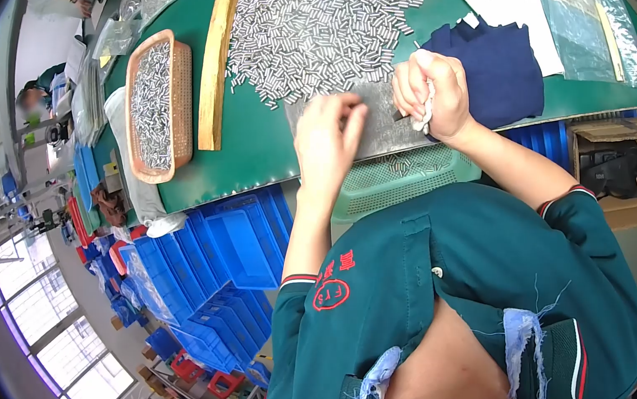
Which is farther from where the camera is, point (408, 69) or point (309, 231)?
point (309, 231)

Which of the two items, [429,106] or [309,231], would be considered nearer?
[429,106]

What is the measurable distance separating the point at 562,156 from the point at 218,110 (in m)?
0.73

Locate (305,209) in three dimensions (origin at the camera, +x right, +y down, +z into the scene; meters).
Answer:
(-0.016, 0.013, 0.318)

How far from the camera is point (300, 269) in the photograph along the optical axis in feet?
1.14

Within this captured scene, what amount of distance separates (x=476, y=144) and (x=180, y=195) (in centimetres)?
56.1

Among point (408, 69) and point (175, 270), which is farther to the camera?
point (175, 270)

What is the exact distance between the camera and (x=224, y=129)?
1.381ft

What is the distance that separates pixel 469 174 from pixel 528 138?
18.41 inches

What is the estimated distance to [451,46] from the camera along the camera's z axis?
0.24 meters

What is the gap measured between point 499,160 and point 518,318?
0.18 meters

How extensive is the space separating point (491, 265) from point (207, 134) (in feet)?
1.44

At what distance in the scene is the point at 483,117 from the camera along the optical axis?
22.9 cm

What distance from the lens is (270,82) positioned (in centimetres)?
35.3

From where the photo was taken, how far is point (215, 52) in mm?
356

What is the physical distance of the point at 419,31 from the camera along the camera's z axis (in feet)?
0.83

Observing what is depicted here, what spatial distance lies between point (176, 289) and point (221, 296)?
2.042ft

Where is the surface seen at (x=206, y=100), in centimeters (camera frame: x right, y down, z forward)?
(-19.9, -16.7, 39.0)

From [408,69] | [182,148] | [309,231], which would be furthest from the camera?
[182,148]

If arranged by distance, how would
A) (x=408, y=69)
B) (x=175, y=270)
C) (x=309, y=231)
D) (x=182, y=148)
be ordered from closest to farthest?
1. (x=408, y=69)
2. (x=309, y=231)
3. (x=182, y=148)
4. (x=175, y=270)

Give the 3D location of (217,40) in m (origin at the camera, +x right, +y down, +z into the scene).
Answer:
(-0.179, -0.262, 0.346)

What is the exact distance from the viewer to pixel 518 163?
0.702 feet

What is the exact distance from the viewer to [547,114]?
0.21 meters
